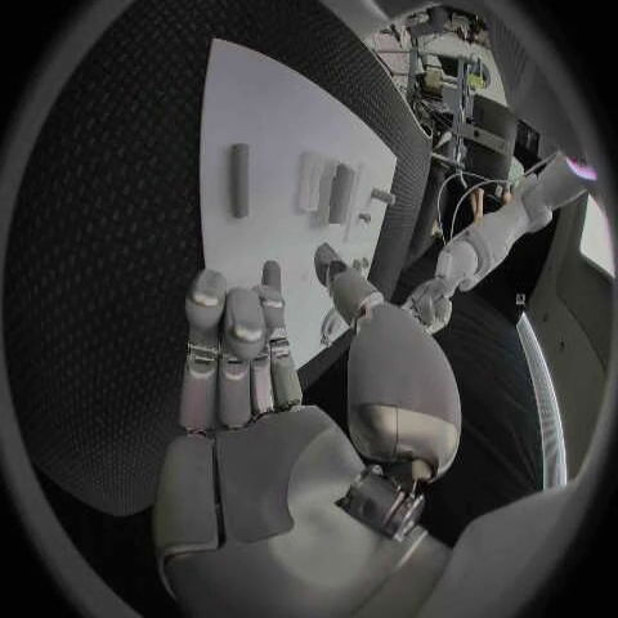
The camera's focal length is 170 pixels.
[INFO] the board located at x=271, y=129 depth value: 13 centimetres.
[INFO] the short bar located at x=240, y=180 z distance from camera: 13 centimetres.
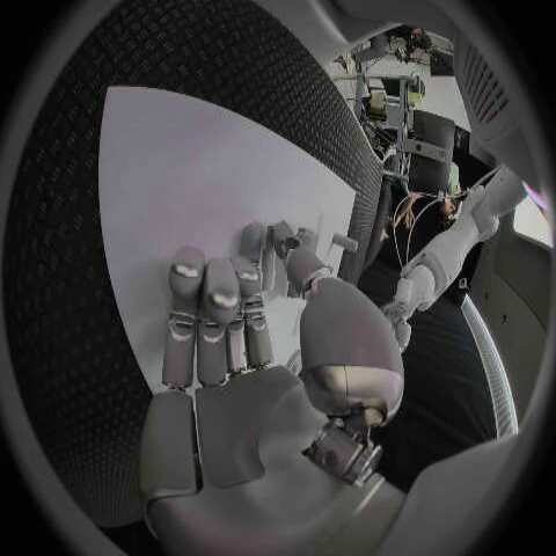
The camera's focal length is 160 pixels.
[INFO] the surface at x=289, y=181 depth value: 15 centimetres.
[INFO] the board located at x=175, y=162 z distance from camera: 7 centimetres.
